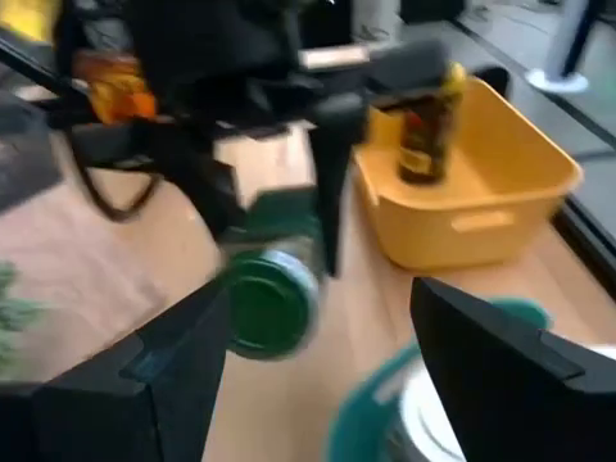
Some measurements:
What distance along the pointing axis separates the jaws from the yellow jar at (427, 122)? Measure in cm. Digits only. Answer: 30
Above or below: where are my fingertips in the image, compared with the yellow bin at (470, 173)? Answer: below
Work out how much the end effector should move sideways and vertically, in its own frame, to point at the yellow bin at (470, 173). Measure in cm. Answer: right by 19, down by 4
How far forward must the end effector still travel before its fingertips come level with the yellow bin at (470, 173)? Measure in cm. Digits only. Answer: 33
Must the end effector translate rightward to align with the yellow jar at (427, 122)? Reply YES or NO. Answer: YES
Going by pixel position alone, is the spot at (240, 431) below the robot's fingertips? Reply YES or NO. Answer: YES
